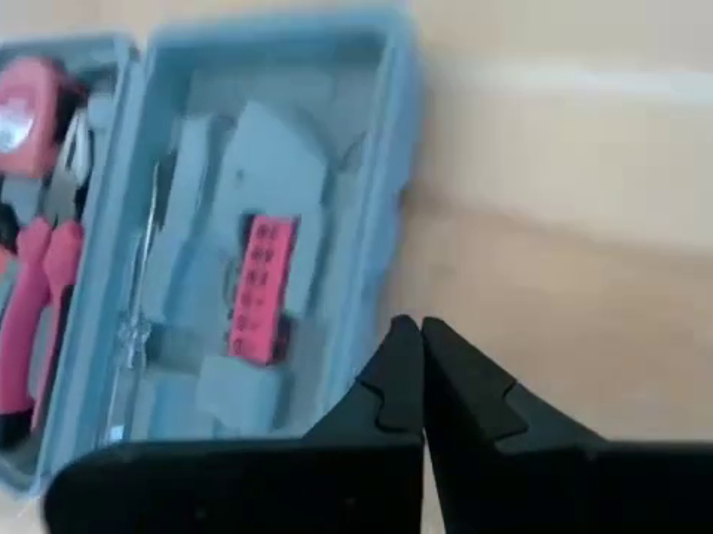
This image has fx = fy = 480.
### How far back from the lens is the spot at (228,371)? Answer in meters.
0.170 meters

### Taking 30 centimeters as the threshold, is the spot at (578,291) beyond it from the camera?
No

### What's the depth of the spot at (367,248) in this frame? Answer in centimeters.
14.4 centimeters

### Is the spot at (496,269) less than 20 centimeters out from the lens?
Yes

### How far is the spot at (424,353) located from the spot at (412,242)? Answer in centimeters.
7.9 centimeters

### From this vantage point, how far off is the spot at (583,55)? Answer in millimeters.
138 millimeters

